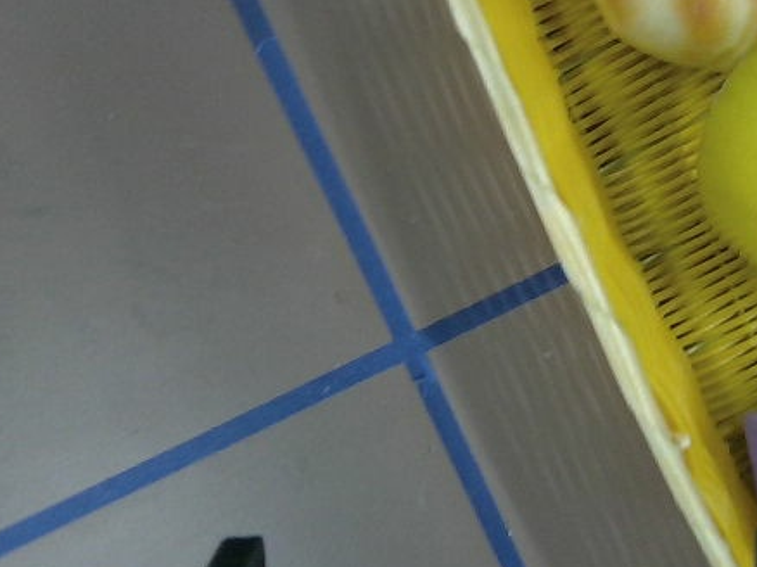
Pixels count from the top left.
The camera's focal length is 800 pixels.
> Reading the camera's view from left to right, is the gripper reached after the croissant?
no
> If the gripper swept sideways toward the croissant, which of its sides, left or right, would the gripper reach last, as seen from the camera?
right
